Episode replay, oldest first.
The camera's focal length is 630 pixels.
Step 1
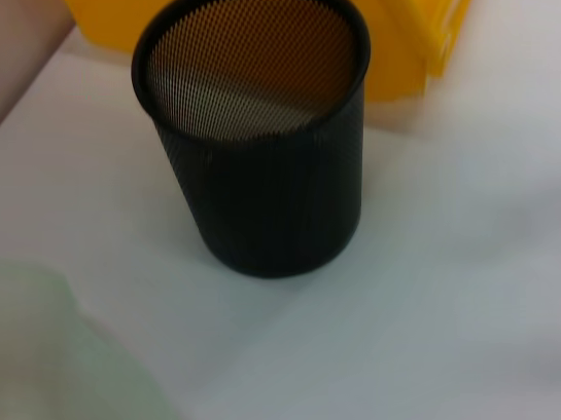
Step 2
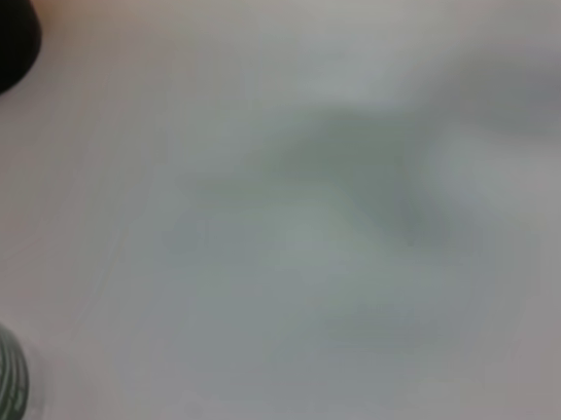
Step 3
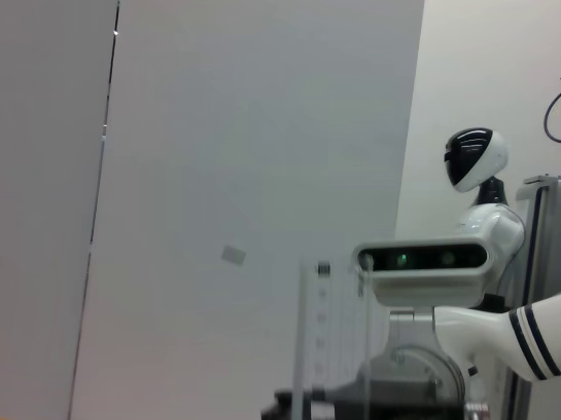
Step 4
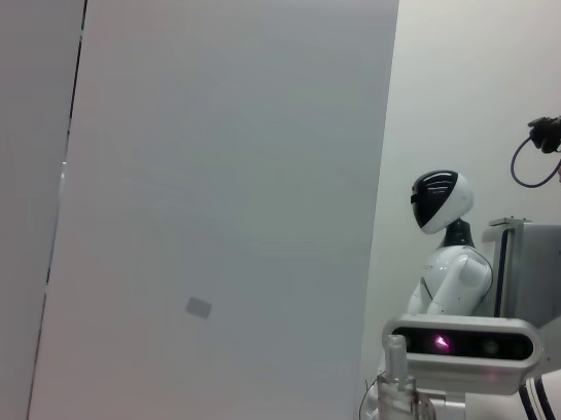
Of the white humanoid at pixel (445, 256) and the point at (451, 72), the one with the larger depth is the point at (451, 72).
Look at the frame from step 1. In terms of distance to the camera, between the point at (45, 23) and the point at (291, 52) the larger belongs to the point at (45, 23).
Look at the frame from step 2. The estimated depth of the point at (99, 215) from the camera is 272 mm.
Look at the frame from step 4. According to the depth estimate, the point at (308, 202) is 777 mm from the camera.
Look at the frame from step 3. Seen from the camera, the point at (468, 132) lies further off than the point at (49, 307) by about 1302 mm.
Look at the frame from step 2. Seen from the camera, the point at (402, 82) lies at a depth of 316 mm.
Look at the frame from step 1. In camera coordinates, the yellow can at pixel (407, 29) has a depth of 261 mm.
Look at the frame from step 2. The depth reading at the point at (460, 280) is 264 mm.
